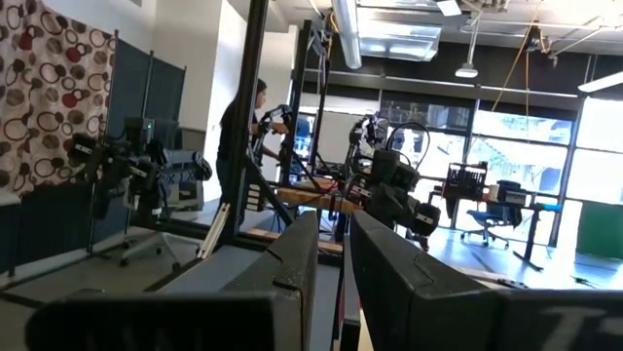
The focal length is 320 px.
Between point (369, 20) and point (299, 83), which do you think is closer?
point (299, 83)

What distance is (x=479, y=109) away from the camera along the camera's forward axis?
167.57 inches

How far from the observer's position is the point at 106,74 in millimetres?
2399

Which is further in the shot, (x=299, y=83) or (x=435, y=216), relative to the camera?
(x=299, y=83)

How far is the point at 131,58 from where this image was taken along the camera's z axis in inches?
104.30

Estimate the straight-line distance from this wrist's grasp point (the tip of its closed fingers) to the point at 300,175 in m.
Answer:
2.32

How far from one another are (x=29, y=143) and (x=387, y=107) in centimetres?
384.5

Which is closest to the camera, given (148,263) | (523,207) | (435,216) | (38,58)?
(435,216)

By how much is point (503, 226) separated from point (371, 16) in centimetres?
317.3

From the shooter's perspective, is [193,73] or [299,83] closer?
[299,83]

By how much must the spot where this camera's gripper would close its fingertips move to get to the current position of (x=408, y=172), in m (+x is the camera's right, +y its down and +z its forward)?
(0.181, -0.026, 0.514)

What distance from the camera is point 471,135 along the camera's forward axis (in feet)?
14.04

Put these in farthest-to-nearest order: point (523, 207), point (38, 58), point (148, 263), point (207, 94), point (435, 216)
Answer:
point (523, 207) > point (207, 94) > point (148, 263) > point (38, 58) > point (435, 216)

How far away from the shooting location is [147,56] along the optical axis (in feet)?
9.23

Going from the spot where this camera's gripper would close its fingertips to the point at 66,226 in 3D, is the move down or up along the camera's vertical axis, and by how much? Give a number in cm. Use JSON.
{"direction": "down", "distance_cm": 33.8}

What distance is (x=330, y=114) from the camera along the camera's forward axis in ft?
13.17

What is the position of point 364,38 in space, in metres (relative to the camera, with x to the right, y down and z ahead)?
(0.702, -1.802, 4.145)

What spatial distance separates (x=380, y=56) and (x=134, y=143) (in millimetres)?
3799

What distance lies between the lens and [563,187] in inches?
162.14

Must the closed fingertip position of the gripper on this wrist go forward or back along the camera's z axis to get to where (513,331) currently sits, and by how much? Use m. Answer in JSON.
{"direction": "back", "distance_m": 0.071}

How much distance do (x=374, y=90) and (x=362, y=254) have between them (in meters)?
4.62

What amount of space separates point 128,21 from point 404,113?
3.42m

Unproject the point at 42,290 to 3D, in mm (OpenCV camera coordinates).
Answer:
(-1589, 674, 1852)

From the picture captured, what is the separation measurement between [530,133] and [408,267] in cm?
504.6

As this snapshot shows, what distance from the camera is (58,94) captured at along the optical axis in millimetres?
2094

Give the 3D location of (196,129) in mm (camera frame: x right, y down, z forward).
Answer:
(-1228, -498, 3377)

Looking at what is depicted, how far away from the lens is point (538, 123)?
163.07 inches
